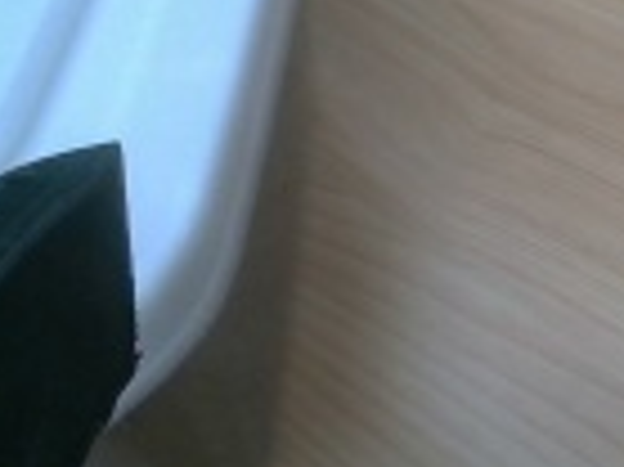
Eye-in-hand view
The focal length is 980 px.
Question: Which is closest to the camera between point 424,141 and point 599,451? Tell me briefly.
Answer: Going with point 599,451.

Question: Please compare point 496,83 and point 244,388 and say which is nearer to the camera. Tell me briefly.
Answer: Point 244,388 is closer.

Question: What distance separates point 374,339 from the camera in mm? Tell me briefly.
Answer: Roughly 277 millimetres from the viewpoint.

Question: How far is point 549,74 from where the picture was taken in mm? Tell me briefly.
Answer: Close to 330 millimetres.

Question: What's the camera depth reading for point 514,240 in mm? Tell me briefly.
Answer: The depth is 290 millimetres.

